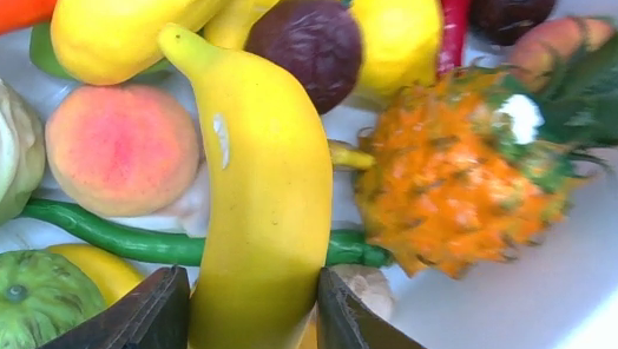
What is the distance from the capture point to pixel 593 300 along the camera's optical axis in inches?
7.89

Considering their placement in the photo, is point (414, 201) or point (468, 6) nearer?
point (414, 201)

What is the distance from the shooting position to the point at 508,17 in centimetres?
31.3

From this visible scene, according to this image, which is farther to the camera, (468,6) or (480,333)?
(468,6)

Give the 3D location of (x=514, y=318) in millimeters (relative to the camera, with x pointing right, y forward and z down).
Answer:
(89, 226, 63)

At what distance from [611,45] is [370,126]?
0.415ft

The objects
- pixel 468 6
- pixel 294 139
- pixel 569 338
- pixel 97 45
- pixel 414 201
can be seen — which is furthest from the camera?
pixel 468 6

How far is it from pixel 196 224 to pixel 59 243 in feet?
0.287

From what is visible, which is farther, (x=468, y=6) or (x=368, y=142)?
(x=468, y=6)

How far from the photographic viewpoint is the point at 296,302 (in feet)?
0.445

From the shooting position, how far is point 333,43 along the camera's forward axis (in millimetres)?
228

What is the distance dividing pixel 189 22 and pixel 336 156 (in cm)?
8.7

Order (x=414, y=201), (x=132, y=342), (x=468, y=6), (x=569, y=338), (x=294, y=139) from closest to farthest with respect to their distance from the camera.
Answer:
(x=132, y=342), (x=294, y=139), (x=569, y=338), (x=414, y=201), (x=468, y=6)

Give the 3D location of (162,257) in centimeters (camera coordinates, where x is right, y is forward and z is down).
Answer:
(-8.7, 29.2, 4.9)

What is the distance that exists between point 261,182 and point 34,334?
0.144 m

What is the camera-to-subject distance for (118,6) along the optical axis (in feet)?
0.686

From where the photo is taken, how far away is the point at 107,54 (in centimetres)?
22.1

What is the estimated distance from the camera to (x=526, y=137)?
231mm

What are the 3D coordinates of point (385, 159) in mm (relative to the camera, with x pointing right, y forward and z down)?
(36, 254, -7)

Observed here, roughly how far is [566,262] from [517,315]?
33 millimetres

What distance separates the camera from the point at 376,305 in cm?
27.7

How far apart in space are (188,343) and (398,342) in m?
0.067

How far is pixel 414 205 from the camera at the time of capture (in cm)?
24.3
